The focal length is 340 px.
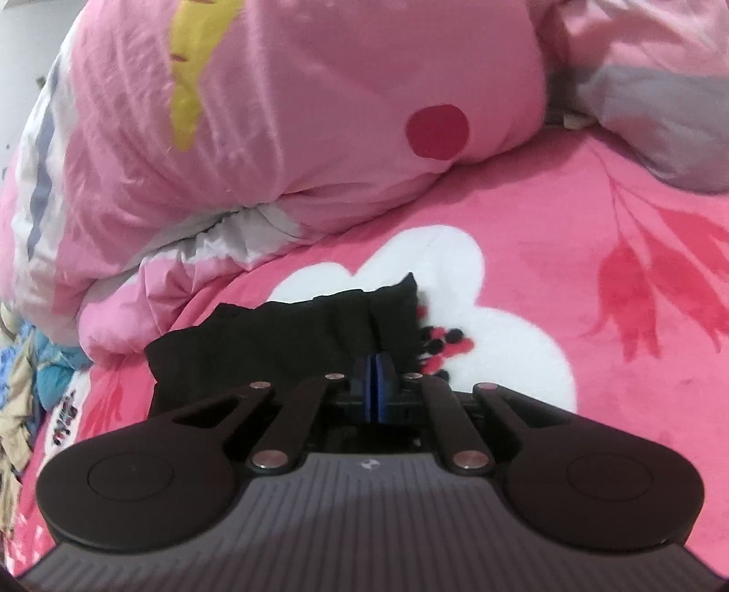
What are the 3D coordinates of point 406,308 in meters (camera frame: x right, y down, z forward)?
(0.020, 0.016, 0.189)

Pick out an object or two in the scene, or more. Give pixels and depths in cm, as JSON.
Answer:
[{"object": "garment", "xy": [291, 337], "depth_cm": 18.5}]

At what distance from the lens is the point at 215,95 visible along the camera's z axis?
0.190m

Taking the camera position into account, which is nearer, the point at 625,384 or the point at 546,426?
the point at 546,426

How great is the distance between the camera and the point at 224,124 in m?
0.208

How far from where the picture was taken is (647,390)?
107 millimetres

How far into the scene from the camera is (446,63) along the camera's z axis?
0.183 m

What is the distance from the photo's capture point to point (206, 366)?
184mm

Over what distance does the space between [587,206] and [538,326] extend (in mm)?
99

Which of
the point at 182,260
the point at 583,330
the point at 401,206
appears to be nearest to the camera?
the point at 583,330

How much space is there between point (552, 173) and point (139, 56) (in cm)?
33.3

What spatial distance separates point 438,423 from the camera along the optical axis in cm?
6.9

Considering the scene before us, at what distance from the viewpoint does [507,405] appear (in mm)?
76

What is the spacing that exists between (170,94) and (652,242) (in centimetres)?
33.6

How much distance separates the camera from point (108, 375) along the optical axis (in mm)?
359

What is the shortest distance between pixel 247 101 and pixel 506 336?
0.695ft

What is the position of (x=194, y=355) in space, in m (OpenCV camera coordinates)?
(-0.116, 0.050, 0.199)

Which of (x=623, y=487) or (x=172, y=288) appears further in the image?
(x=172, y=288)
